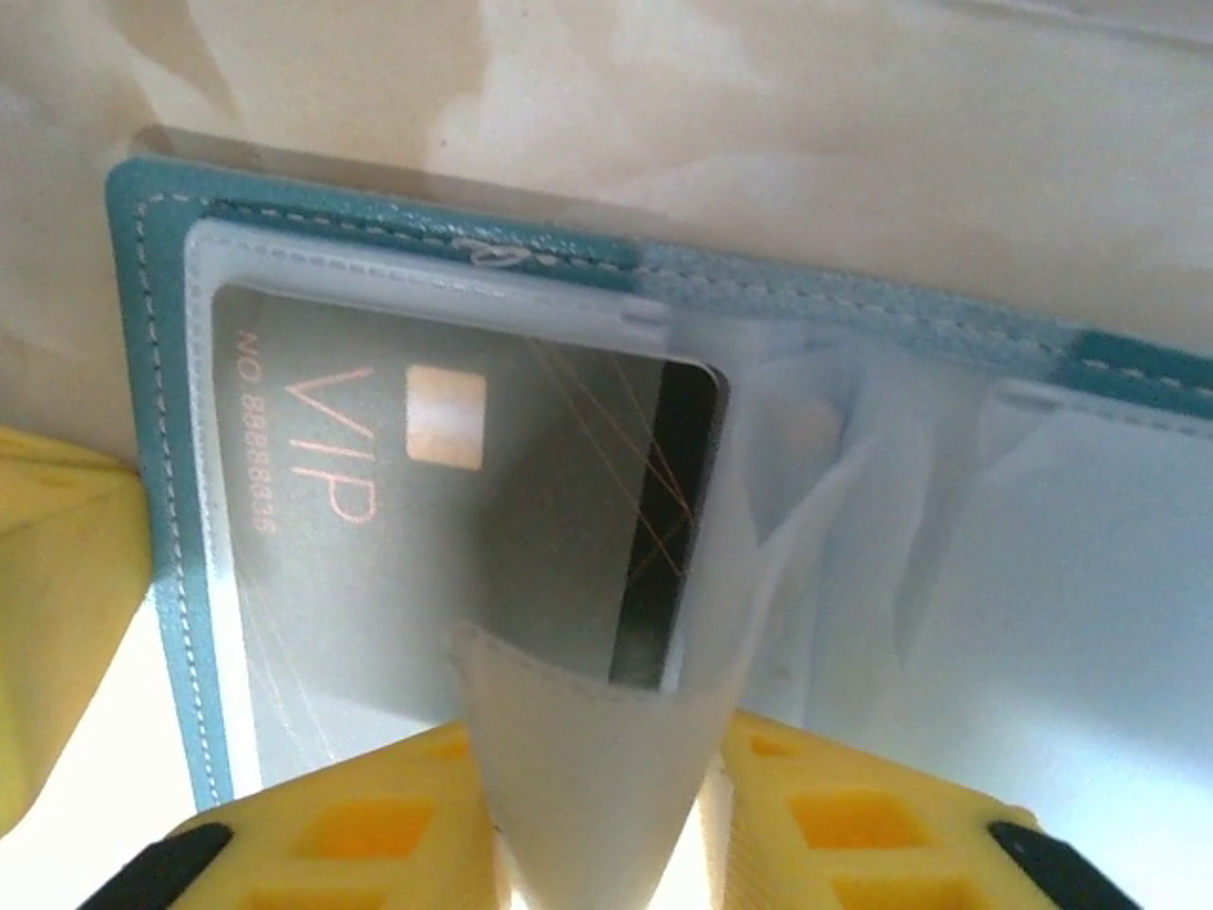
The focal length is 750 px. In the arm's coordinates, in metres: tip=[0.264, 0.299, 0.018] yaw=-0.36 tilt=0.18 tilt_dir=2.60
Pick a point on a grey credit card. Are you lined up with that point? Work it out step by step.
Grey credit card: pixel (436, 514)
Where the gripper would land: (611, 744)
Error right in the image ≈ -0.020 m
Error up in the image ≈ 0.030 m
Image right, in the arm's axes = (cos(yaw), sin(yaw)) = (cos(-0.36), sin(-0.36)) = (0.936, -0.352)
Image up, in the arm's axes = (-sin(yaw), cos(yaw)) = (0.352, 0.936)
Move = error right · image right + error up · image up = -0.020 · (0.936, -0.352) + 0.030 · (0.352, 0.936) = (-0.008, 0.035) m
New position = tip + move = (0.264, 0.299) + (-0.008, 0.035) = (0.256, 0.334) m
Distance to move = √((-0.008)² + 0.035²) = 0.036 m
Lined up (within 0.02 m)? 0.036 ≥ 0.02, so no
